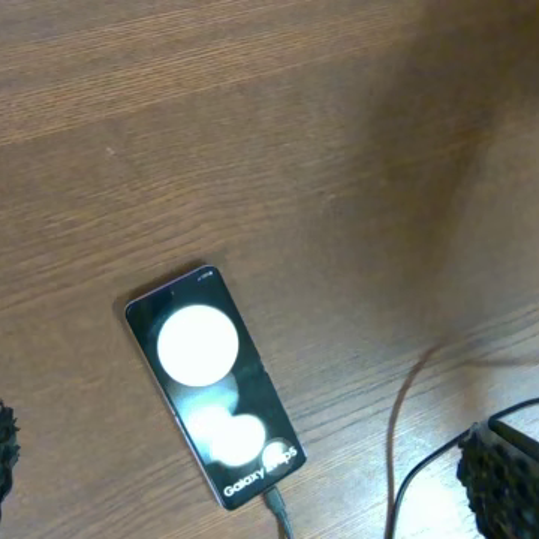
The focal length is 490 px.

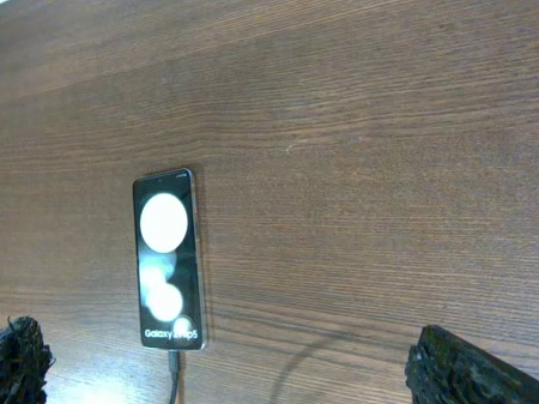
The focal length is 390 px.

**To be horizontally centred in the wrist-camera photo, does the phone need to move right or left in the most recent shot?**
right

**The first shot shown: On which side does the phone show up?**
left

